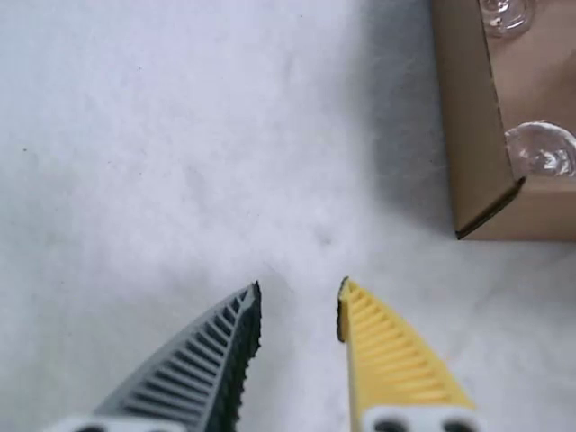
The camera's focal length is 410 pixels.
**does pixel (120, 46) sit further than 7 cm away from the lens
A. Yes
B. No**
A

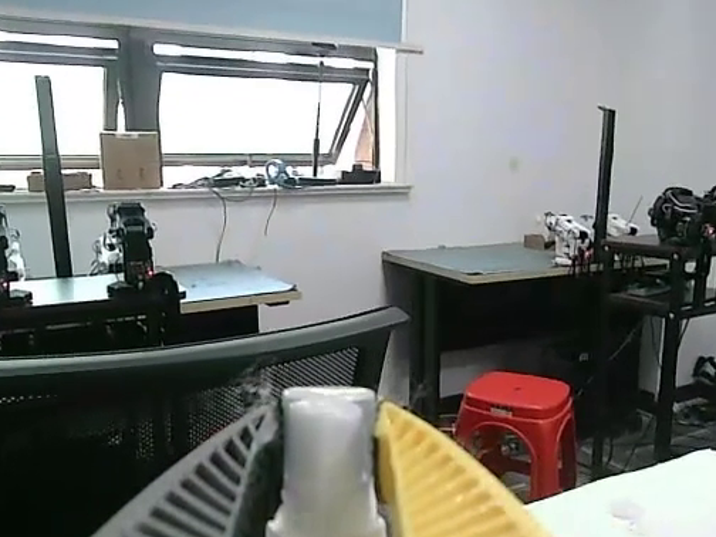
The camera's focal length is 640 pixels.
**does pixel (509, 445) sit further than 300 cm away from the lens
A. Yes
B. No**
B

